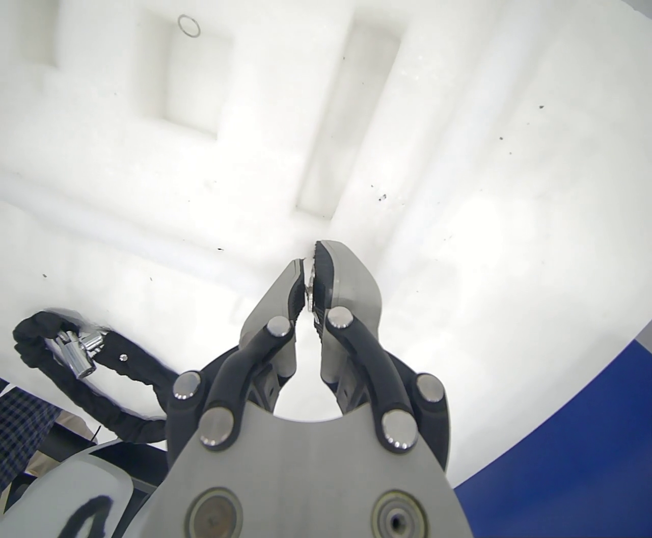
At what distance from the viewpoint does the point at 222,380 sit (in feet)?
0.22

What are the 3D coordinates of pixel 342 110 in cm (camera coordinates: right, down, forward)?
(1.1, -7.4, 11.7)

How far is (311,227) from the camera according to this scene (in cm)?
14.6

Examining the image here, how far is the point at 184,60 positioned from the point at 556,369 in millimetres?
345

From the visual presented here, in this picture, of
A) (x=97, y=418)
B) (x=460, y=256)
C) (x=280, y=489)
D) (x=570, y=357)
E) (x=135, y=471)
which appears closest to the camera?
(x=280, y=489)

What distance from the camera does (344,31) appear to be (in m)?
0.10

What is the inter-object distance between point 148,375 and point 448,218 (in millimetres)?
321

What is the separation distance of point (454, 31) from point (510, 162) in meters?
0.08

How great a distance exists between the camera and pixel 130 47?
4.27 inches

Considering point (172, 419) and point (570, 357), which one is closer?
point (172, 419)

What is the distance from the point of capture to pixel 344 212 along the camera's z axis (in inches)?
5.60

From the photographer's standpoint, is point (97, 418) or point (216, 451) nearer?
point (216, 451)

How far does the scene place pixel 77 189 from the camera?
0.14m

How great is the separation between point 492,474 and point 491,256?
0.30m

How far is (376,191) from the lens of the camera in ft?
0.44

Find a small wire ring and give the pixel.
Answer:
[188, 24]

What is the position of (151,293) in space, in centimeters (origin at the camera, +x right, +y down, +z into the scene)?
(-15.7, 3.0, 22.1)

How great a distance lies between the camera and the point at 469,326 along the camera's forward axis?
0.19 m
